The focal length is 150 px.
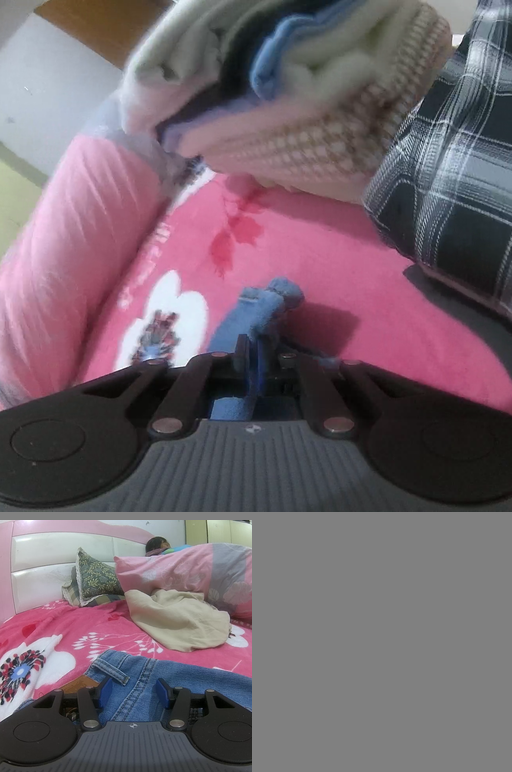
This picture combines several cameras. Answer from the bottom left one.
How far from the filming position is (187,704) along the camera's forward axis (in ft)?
0.25

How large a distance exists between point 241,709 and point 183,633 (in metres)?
0.26

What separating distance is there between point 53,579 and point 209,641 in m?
0.69

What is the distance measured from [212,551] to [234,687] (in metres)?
0.45

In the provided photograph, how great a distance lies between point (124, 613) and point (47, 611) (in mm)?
297

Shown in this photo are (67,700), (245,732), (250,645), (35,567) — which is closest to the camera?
(245,732)

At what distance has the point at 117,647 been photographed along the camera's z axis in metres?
0.27

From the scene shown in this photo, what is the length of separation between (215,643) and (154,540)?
1.03 meters

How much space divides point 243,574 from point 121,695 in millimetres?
513

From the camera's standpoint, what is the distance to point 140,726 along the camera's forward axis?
2.42 inches

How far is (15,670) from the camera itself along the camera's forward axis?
199 mm

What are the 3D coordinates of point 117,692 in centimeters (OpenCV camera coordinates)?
(-0.9, 4.9, 14.7)

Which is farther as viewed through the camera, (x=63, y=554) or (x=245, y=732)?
(x=63, y=554)

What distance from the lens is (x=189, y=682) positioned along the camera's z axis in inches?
5.85

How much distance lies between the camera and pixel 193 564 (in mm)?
383

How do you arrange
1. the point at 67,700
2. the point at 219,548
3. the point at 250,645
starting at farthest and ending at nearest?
the point at 219,548 > the point at 250,645 > the point at 67,700

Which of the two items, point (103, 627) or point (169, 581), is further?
point (169, 581)

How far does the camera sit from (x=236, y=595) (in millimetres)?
364

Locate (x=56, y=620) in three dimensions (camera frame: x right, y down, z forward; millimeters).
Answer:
(-208, -75, 395)

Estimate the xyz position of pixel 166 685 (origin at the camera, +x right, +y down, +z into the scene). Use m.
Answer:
(0.033, 0.033, 0.113)

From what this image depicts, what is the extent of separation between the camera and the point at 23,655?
23.8cm

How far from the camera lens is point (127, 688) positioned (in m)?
0.15

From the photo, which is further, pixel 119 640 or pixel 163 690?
pixel 119 640
